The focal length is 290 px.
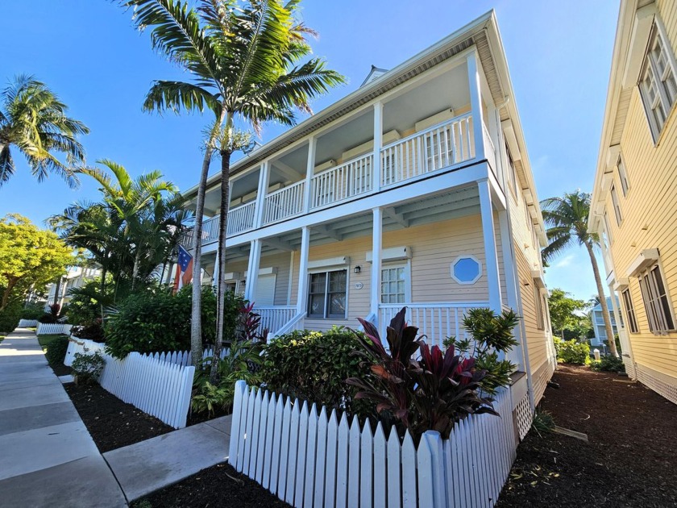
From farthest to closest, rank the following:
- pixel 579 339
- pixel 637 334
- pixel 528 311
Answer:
pixel 579 339 → pixel 637 334 → pixel 528 311

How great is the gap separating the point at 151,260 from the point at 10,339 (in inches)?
464

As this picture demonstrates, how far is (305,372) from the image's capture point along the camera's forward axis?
3557 mm

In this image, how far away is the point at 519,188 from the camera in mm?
9711

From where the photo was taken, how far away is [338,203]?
6.96 m

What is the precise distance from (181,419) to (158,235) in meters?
7.88

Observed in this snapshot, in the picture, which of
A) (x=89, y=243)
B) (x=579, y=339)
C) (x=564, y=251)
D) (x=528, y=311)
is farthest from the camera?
(x=579, y=339)

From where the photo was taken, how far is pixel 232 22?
18.7ft

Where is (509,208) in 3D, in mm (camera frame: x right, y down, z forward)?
(3928, -1044, 6641)

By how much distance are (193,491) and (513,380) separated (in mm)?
4489

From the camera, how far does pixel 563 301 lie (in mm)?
24234

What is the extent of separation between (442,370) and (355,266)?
591 centimetres

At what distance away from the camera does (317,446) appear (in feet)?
8.34

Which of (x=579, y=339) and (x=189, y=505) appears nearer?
(x=189, y=505)

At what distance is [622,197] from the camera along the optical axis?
9297mm

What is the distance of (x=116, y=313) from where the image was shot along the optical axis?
245 inches

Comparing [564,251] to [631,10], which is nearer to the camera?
[631,10]

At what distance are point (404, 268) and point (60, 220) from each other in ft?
53.7

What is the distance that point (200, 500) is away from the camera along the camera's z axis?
8.61 feet

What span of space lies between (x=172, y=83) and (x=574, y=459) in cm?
994

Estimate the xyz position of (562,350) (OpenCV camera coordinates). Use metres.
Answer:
(14.29, 6.13, 18.44)

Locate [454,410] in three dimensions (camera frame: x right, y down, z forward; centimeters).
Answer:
(94, 127, 235)
